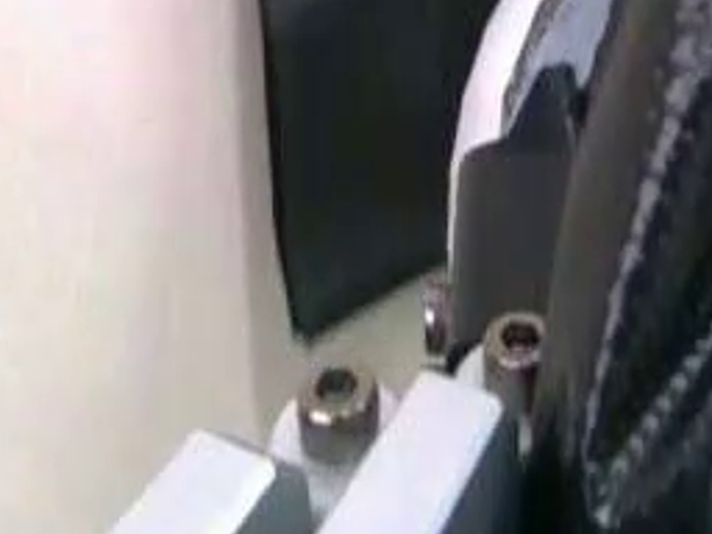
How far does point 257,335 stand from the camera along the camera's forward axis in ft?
1.408

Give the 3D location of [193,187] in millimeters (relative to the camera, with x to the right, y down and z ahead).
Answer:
(-64, -25, 380)

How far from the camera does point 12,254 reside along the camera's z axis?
0.352 metres

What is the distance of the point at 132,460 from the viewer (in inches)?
16.16

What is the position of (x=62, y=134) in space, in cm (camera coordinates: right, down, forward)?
(-10.5, -3.7, 34.6)

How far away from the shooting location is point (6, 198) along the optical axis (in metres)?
0.345

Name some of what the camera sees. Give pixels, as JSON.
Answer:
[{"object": "bin", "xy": [532, 6]}]

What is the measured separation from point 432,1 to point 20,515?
22.6cm

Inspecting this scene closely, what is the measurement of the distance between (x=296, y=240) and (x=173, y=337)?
63 mm

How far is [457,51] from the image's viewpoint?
395 mm

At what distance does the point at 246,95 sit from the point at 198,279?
0.062 m

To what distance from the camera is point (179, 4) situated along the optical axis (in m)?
0.352

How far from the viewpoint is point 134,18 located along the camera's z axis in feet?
1.131

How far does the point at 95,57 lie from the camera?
0.343m

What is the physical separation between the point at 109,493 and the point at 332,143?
146 millimetres
